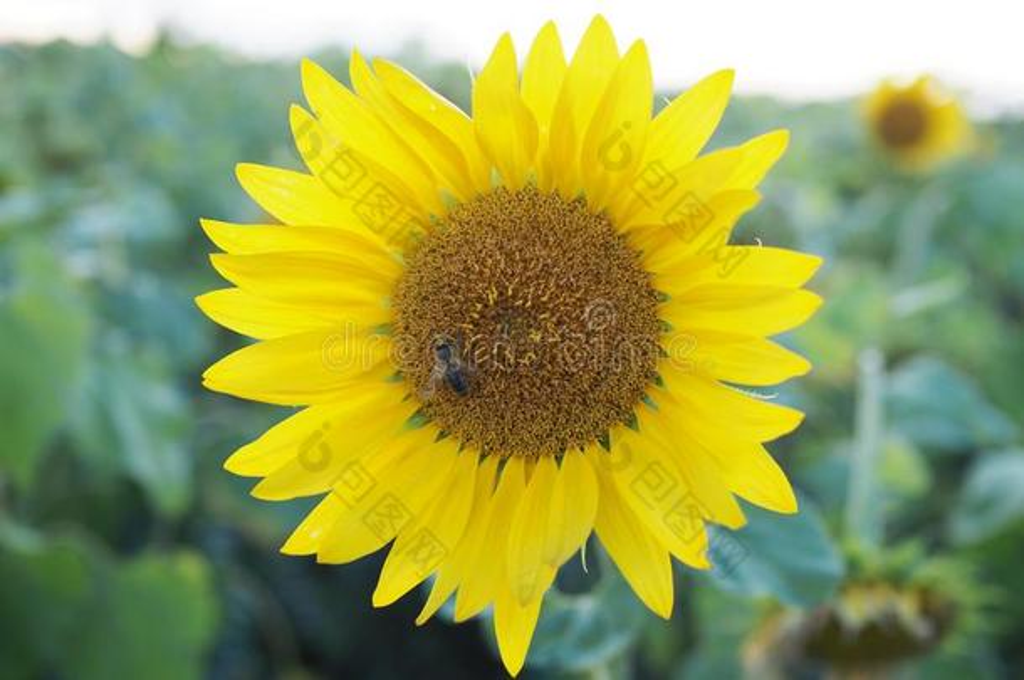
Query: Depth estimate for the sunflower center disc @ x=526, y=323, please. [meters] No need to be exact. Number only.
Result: 0.56
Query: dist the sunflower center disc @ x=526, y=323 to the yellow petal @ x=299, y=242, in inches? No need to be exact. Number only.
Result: 3
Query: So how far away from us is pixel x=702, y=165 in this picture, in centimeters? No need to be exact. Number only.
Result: 49
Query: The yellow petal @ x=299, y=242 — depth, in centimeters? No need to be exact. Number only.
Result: 54
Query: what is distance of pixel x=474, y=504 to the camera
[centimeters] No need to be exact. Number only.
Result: 55
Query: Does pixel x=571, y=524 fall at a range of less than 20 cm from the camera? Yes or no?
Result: no
